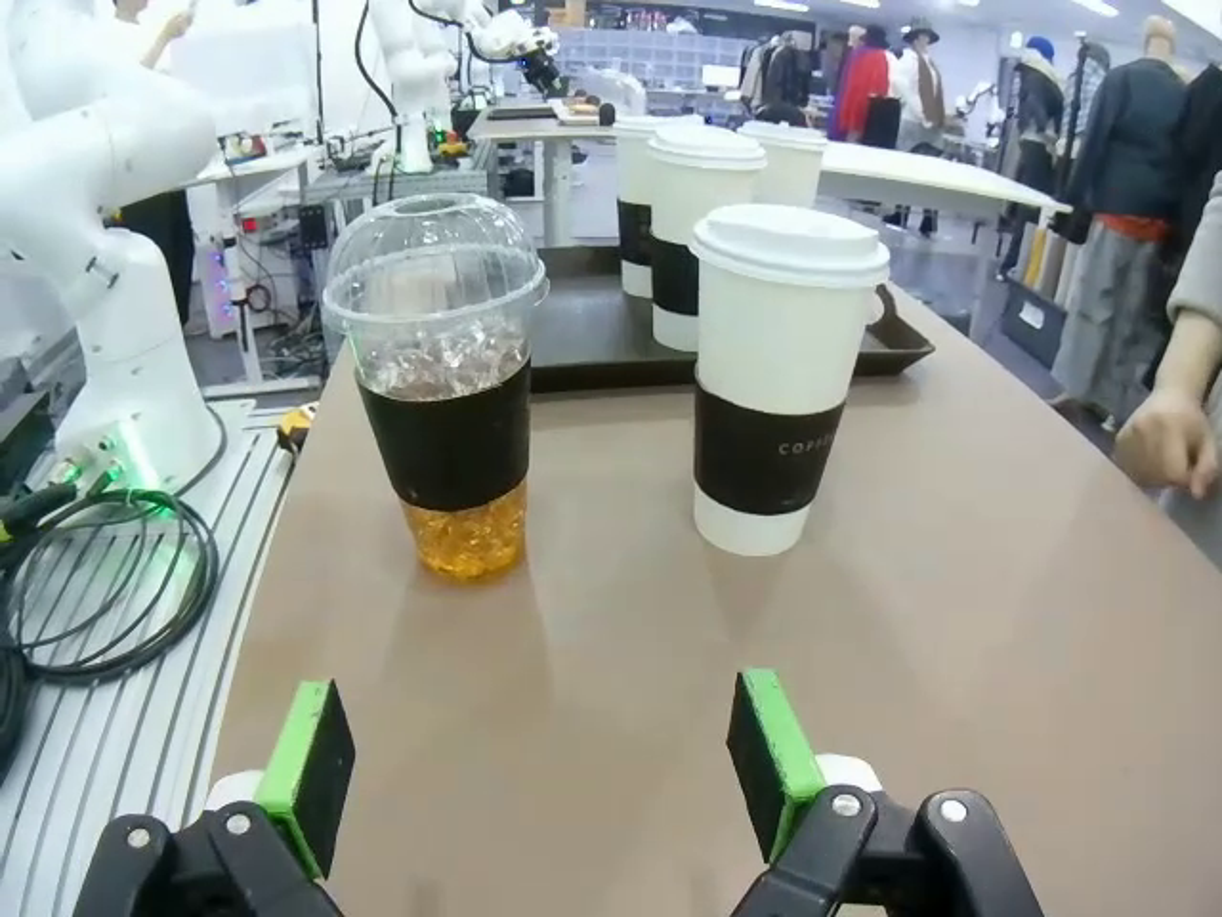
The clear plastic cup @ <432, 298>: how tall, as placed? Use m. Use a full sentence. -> As it sits, the clear plastic cup @ <432, 298> is 0.177 m tall.
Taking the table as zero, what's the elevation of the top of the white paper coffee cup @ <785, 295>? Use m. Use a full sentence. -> Measured up from the table, the highest point of the white paper coffee cup @ <785, 295> is at 0.170 m.
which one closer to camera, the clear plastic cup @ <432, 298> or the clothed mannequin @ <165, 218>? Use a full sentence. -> For the clear plastic cup @ <432, 298> versus the clothed mannequin @ <165, 218>, closer to the camera is the clear plastic cup.
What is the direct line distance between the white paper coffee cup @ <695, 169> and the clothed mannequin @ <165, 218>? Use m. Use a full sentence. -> The straight-line distance between the white paper coffee cup @ <695, 169> and the clothed mannequin @ <165, 218> is 2.370 m.
